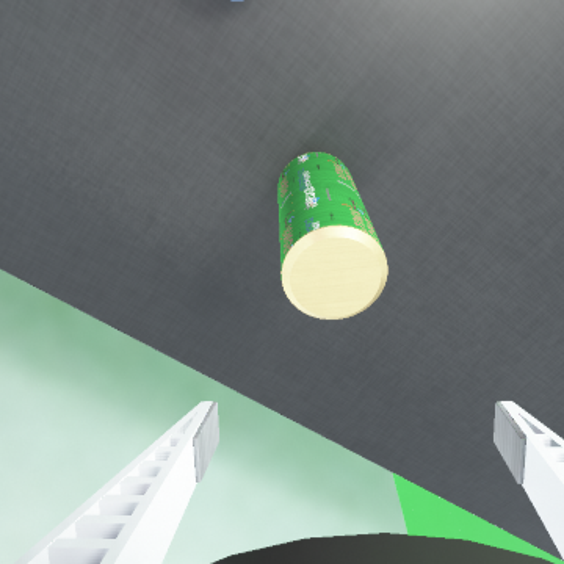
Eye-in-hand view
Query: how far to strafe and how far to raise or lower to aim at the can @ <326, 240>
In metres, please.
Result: 0.011 to the left, 0.038 up
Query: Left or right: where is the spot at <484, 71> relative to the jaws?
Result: right
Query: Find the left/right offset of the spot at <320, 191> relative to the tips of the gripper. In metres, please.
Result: 0.016 to the left
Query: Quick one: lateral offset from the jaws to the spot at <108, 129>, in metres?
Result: 0.156 to the left
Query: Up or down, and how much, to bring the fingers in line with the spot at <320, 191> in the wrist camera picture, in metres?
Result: 0.059 up
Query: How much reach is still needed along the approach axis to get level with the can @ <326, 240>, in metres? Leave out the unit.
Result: 0.105
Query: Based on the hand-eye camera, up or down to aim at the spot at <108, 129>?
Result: up
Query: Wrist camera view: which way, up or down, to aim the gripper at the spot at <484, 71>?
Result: up
